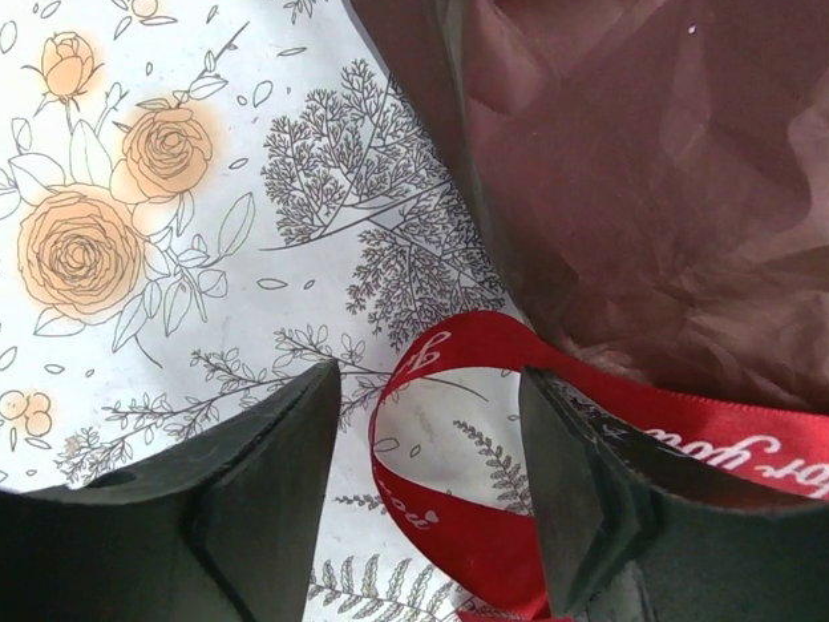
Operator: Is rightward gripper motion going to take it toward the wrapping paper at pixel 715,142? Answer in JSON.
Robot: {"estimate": true}
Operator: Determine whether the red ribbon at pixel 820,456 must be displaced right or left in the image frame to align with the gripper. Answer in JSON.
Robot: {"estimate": "left"}
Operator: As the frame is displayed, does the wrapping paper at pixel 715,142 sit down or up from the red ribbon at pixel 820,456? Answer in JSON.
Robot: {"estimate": "up"}
